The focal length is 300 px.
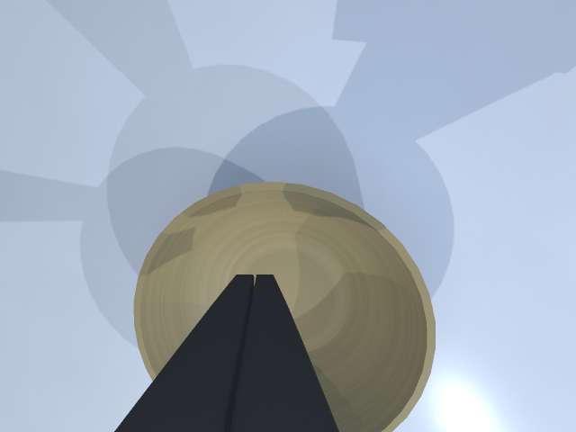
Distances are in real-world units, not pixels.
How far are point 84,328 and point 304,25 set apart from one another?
0.676 feet

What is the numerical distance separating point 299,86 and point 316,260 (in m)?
0.083

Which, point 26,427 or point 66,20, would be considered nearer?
point 66,20

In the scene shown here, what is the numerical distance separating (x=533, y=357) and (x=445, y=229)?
0.077 meters

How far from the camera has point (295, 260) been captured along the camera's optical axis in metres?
0.151

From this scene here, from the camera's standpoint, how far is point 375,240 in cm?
11.8

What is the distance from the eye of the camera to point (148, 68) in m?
0.149

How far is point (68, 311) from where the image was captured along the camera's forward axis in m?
0.180

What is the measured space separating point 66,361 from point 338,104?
8.66 inches

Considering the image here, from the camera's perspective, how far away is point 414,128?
0.137 meters

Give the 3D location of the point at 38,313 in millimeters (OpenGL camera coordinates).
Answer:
(-153, -60, -184)

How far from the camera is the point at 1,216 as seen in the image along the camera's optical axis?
176mm

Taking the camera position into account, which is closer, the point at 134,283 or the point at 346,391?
the point at 346,391

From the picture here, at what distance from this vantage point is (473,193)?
0.138 meters

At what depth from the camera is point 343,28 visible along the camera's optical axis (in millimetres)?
134

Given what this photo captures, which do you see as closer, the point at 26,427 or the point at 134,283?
the point at 134,283

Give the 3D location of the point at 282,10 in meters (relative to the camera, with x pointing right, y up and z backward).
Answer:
(-0.003, 0.093, -0.136)
